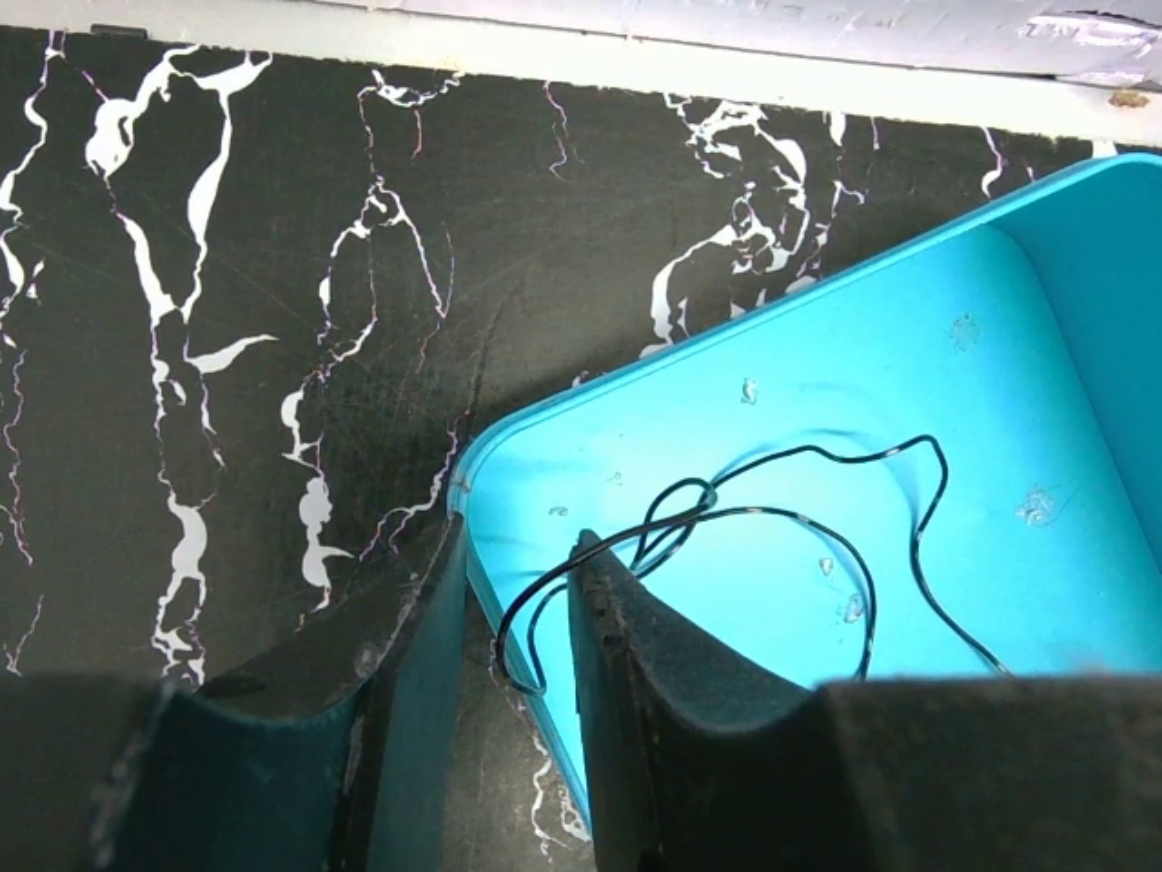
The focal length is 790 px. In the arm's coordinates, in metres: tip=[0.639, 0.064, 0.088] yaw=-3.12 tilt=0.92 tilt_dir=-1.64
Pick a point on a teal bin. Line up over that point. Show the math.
Teal bin: pixel (1048, 336)
Spot straight below the gripper: (489, 518)
Gap right in the picture ≈ 0.163 m
Gap up in the picture ≈ 0.051 m
Picture right, in the arm's axes = (cos(yaw), sin(yaw)) = (cos(-3.12), sin(-3.12)) = (-1.000, -0.022)
Picture up, in the arm's axes = (-sin(yaw), cos(yaw)) = (0.022, -1.000)
Move = gap right × picture right + gap up × picture up = 0.163 × (-1.000, -0.022) + 0.051 × (0.022, -1.000) = (-0.162, -0.055) m
Goal = tip + move = (0.639, 0.064) + (-0.162, -0.055) = (0.477, 0.009) m
Distance to move = √((-0.162)² + (-0.055)²) = 0.171 m
Lined up before moving (within 0.02 m)? 0.171 ≥ 0.02, so no
